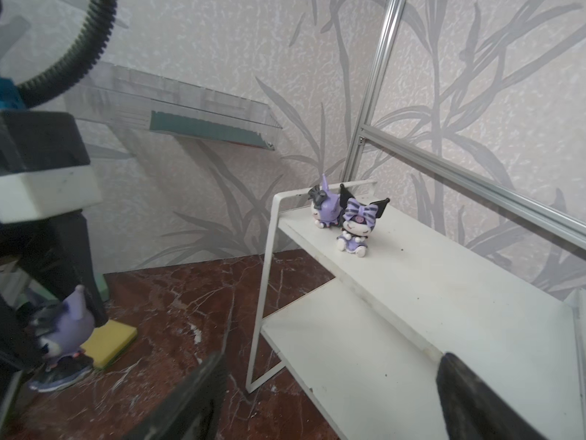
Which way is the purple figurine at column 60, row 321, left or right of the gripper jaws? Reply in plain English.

The answer is left.

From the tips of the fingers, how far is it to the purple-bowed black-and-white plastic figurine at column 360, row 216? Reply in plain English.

The gap is 158 mm.

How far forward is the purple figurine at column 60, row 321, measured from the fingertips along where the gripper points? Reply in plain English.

About 57 mm along the axis.

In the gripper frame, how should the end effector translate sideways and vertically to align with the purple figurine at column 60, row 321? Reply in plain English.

The gripper should go 174 mm to the left and 40 mm down.

